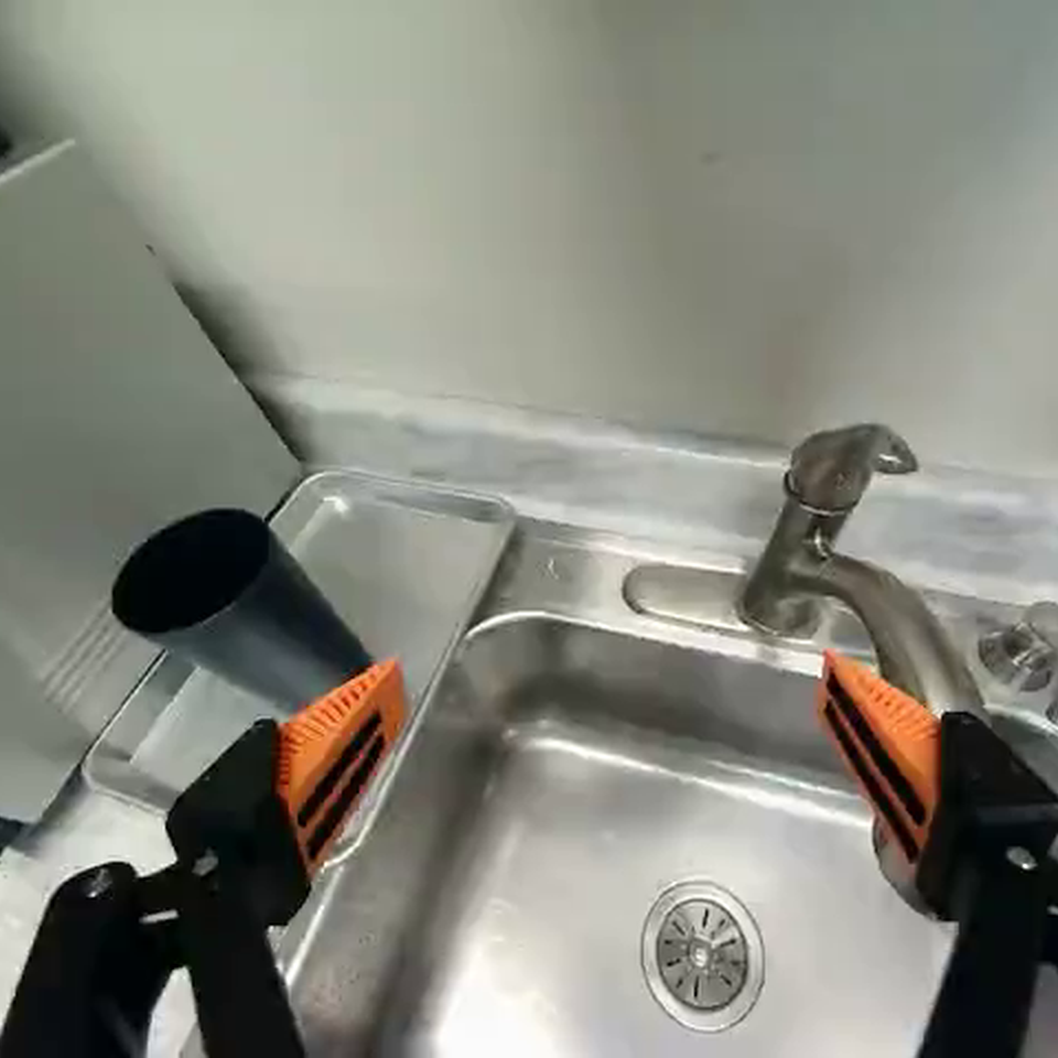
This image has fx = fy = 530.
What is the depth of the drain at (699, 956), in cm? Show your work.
Actual size ≈ 11.1 cm
Edge pixels: (642, 956), (761, 956)
Size in the image = 761 - 642 = 119 px
Distance from the camera = focal length · actual size / size in the image = 530 · 11.1 / 119 = 49.4 cm
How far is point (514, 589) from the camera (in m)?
0.488
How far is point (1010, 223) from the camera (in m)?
0.290
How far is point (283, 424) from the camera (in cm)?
54.7
